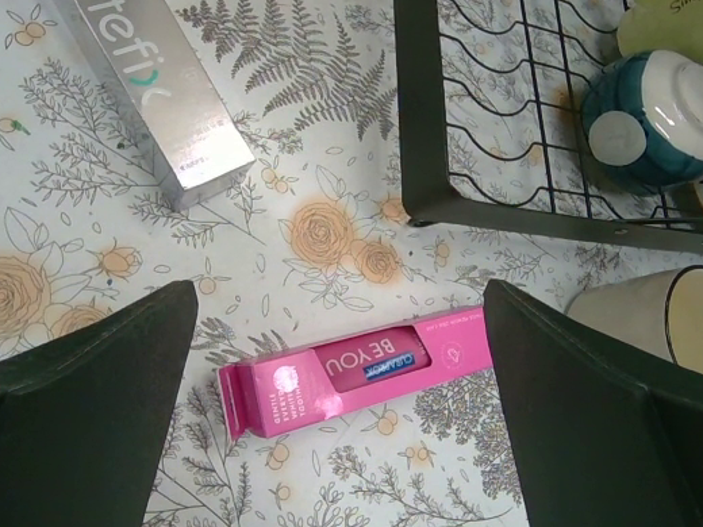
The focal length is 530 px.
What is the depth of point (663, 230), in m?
0.361
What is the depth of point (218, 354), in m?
0.286
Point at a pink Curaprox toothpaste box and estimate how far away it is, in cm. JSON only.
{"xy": [280, 393], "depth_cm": 26.2}
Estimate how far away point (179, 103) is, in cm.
27.3
